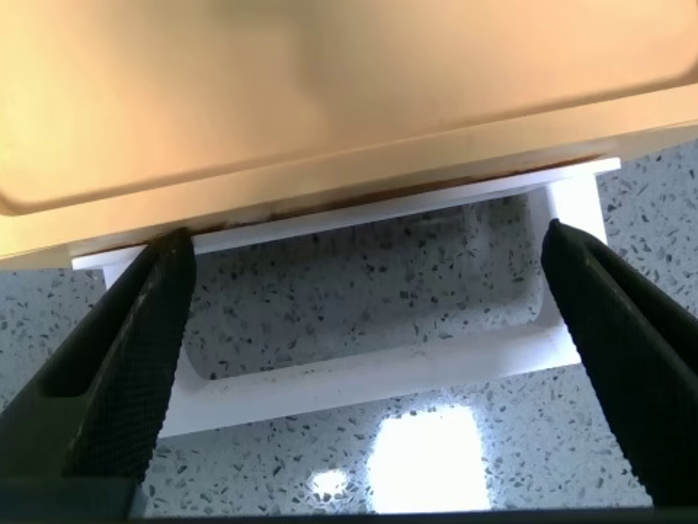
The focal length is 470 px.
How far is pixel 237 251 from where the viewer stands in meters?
0.171

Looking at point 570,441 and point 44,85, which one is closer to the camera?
point 44,85

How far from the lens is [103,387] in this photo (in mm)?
72

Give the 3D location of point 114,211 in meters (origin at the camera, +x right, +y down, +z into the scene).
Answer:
(-0.049, -0.010, 0.095)

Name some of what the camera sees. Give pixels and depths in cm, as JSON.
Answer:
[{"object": "handle", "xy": [355, 382], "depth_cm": 13.3}]

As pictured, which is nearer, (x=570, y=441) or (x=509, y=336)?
(x=509, y=336)

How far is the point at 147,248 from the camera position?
10.5 cm

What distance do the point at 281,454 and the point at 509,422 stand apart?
0.085m

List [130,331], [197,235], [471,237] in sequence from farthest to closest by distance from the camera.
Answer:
1. [471,237]
2. [197,235]
3. [130,331]

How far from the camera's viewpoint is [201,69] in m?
0.101

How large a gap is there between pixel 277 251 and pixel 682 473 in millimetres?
131

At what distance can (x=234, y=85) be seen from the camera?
0.330 ft

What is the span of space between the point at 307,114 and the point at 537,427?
0.468 ft

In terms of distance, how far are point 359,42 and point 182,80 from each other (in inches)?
1.56

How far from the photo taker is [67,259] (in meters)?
0.112

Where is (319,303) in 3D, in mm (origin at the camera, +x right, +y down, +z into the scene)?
(-11, 15, 173)

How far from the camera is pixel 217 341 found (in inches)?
6.77

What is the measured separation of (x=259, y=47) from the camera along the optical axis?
101 millimetres
